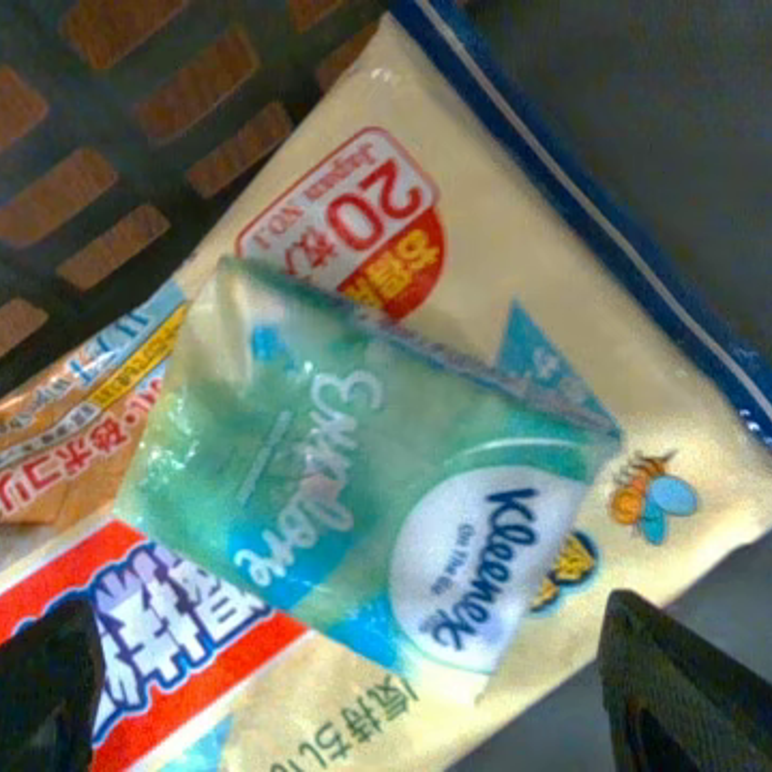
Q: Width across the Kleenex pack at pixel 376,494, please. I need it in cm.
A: The real width of the Kleenex pack at pixel 376,494 is roughly 5.0 cm.
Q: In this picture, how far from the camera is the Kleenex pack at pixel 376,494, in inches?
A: The Kleenex pack at pixel 376,494 sits 4.4 in from the camera.
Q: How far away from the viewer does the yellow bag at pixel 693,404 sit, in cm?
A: The yellow bag at pixel 693,404 lies at roughly 13.8 cm from the camera.
